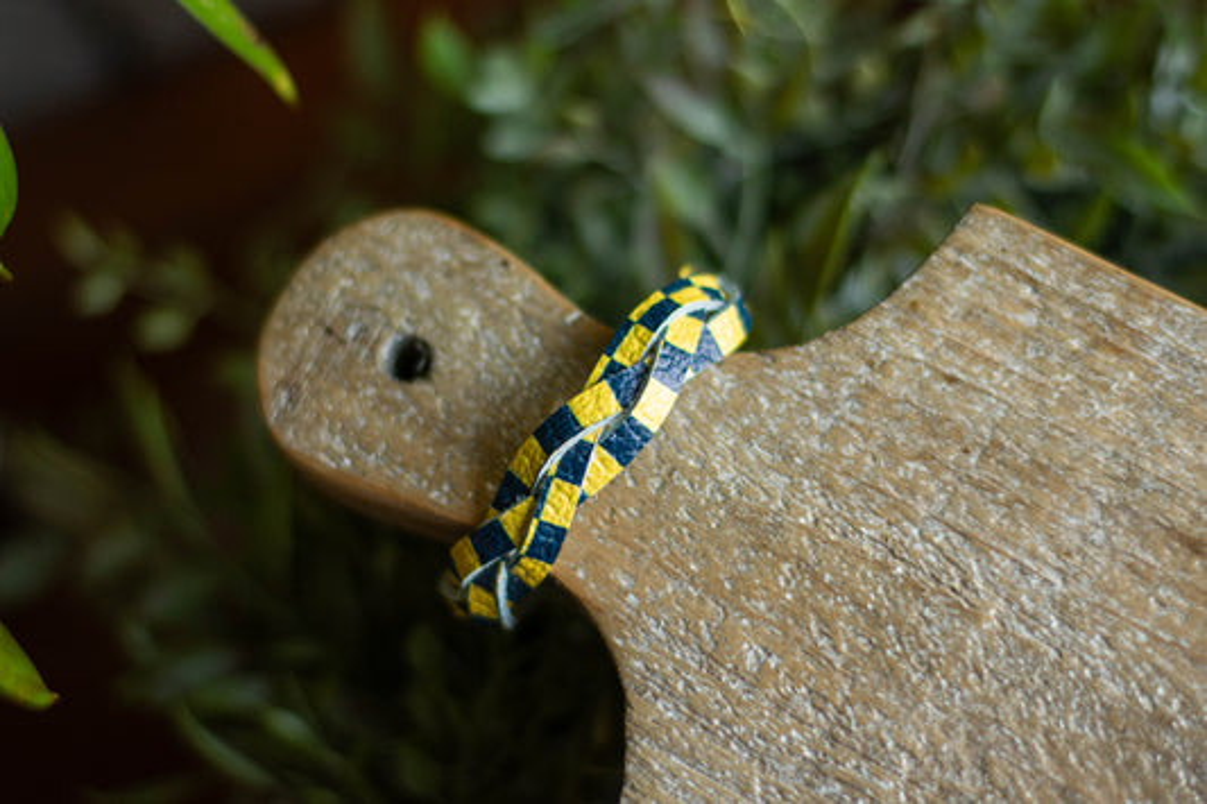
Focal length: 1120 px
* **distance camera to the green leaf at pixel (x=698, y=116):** 251 mm
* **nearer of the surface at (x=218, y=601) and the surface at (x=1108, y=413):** the surface at (x=1108, y=413)
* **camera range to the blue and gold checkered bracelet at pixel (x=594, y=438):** 167 mm
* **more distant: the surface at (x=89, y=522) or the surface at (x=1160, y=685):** the surface at (x=89, y=522)
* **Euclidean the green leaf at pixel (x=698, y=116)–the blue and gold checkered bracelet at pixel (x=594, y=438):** 111 mm
